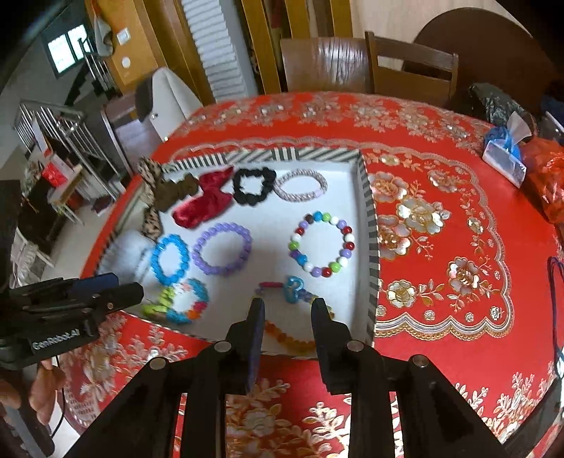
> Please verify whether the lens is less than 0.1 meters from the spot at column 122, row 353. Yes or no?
No.
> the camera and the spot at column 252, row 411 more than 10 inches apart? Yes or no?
No.
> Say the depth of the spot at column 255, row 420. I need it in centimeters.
14.1 centimeters.
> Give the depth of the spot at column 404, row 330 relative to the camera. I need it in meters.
0.161 meters.
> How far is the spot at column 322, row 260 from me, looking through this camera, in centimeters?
20.5 centimeters.
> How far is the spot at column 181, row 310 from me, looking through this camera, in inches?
7.9 inches.
